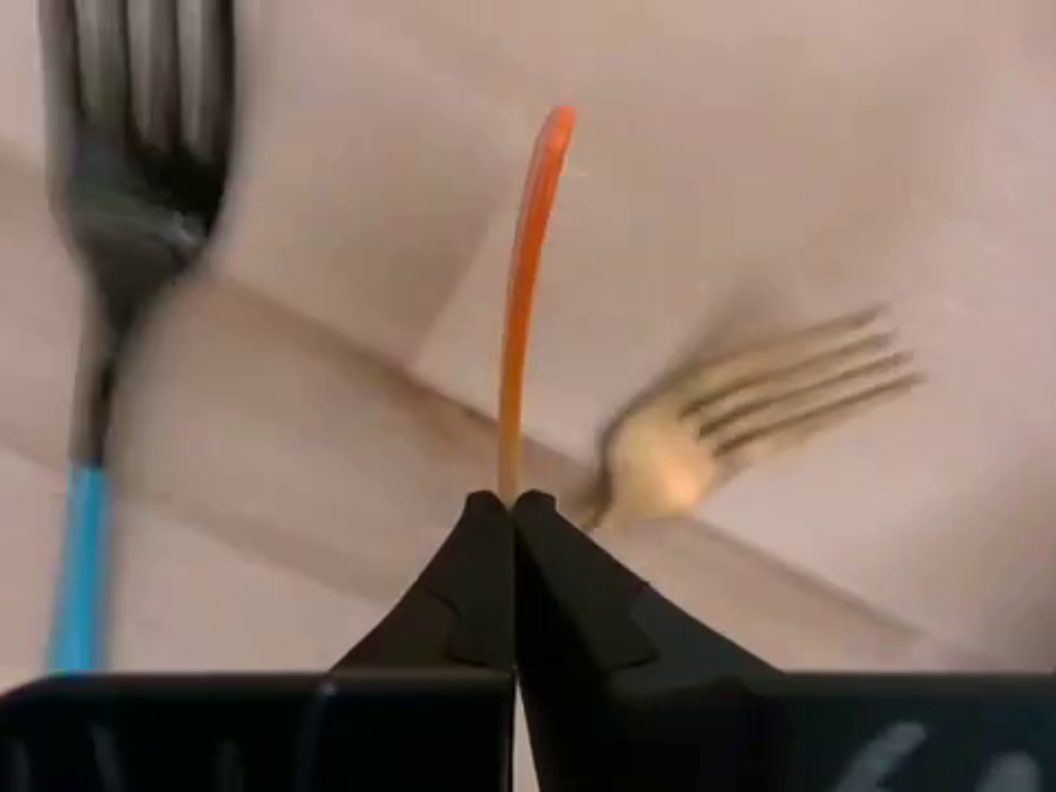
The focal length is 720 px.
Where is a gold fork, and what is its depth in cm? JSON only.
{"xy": [757, 399], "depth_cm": 12.2}
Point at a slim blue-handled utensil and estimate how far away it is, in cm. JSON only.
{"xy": [137, 53], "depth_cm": 10.0}
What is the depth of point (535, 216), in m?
0.11
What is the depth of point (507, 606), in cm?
7.0
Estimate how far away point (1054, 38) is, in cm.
10.4
